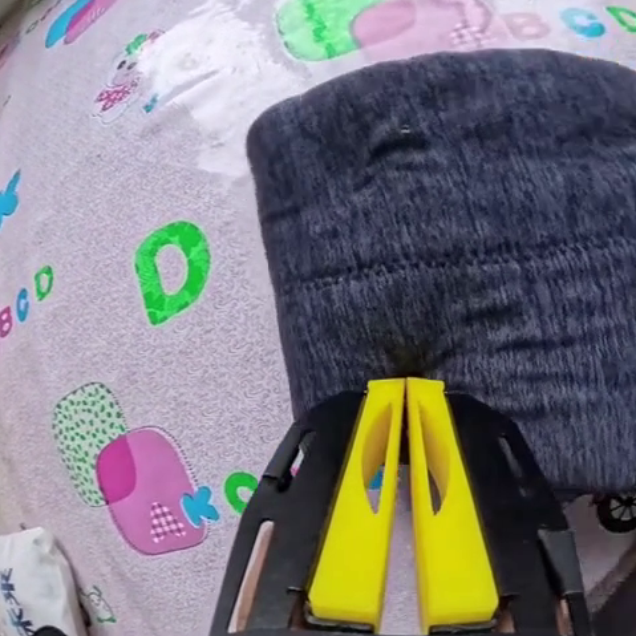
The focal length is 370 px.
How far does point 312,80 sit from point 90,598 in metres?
0.67

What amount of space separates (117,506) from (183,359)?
19.6 cm

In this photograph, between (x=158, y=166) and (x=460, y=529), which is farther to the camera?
(x=158, y=166)

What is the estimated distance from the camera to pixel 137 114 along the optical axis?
0.39 metres

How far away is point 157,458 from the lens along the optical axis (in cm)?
34.0

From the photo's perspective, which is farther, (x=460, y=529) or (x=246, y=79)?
(x=246, y=79)

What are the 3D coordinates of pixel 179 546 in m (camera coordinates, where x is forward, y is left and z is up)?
(0.329, 0.153, -0.223)

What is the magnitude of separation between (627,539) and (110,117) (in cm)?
69.1

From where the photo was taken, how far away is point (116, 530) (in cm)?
35.7

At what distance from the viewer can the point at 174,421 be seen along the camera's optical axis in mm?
334

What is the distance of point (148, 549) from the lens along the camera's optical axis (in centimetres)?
34.2

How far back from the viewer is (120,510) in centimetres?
35.5

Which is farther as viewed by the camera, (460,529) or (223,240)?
(223,240)

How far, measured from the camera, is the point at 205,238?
335mm

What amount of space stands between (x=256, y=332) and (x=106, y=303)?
0.19 metres

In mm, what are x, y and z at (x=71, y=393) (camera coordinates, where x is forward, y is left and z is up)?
(388, 292, -73)

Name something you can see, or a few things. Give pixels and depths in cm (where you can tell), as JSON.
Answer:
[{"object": "dark blue pants", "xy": [490, 259]}, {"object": "white bag", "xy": [19, 591]}, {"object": "pink patterned bedsheet", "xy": [148, 142], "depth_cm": 37.7}]

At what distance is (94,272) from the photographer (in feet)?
1.26
